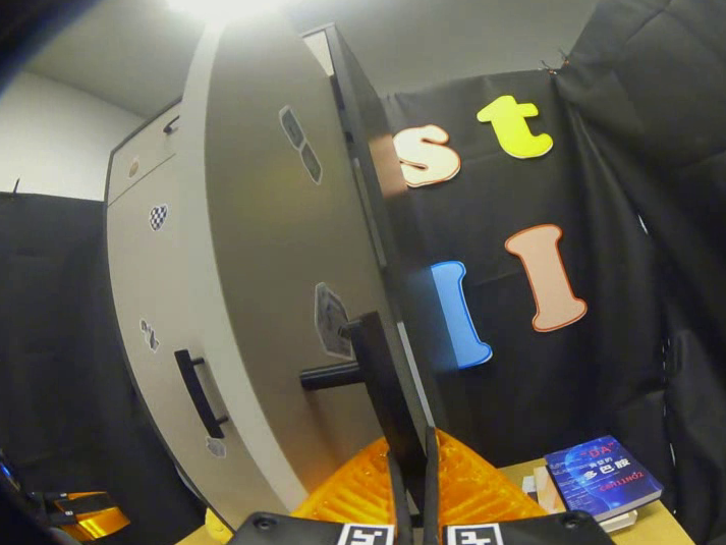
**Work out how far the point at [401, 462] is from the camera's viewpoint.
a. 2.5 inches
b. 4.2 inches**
b

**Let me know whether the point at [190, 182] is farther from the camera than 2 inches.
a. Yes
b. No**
a

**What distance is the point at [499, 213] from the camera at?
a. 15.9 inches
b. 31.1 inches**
b

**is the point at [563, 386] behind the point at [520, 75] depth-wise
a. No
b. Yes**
a

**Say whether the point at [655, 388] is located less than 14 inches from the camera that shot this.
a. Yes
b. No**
b

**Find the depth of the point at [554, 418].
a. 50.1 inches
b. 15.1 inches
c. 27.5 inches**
c

